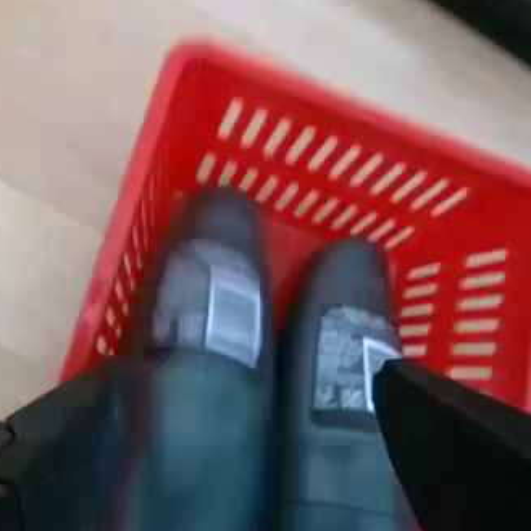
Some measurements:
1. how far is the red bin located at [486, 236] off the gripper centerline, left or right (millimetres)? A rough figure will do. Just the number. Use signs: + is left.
-72
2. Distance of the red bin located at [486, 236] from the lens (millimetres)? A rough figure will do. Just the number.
152
